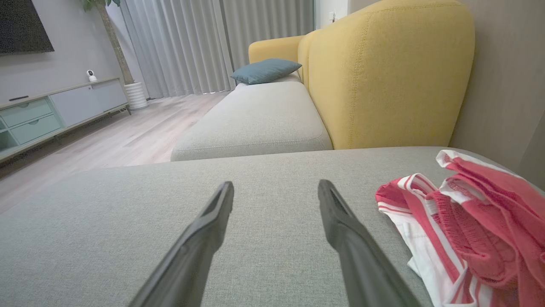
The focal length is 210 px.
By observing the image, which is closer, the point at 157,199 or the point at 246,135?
the point at 157,199

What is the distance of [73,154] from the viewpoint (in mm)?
1780

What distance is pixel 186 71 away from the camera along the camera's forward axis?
361.9cm

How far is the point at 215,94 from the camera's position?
348.4cm

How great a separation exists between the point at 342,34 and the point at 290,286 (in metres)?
0.654

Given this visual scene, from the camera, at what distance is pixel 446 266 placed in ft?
0.661

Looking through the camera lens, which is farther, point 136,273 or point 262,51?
point 262,51

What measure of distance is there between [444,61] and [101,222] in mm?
775

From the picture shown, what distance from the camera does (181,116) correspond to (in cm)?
248.1

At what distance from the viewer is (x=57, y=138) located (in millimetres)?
2155

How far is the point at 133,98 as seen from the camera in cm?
305.1

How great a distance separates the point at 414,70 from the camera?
1.585 ft

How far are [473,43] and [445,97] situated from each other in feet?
0.414

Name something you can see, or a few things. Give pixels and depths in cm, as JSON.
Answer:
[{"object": "low cabinet", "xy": [55, 111], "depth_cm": 190.1}, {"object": "garment", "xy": [464, 226], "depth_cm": 20.4}]

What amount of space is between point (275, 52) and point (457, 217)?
2.827 meters

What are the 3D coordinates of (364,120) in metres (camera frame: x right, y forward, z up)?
(0.247, 0.561, 0.135)

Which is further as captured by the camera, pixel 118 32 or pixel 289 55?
pixel 118 32

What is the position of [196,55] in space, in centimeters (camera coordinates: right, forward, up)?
(-126.5, 347.6, 192.8)
